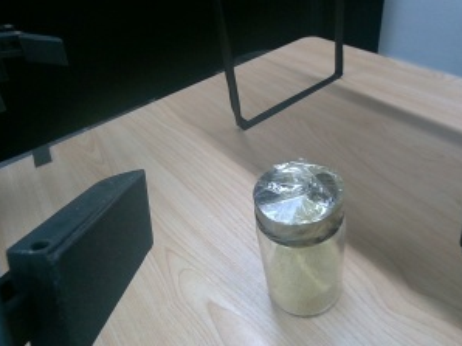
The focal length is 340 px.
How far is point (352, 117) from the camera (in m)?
0.539
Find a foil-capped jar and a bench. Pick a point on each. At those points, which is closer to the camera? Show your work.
Foil-capped jar: pixel (299, 236), depth ≈ 23.9 cm
Bench: pixel (428, 129), depth ≈ 49.1 cm
Compare the depths: 23.9 < 49.1
Closer to the camera: foil-capped jar
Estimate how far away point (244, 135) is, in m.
0.532
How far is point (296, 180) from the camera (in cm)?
25.8
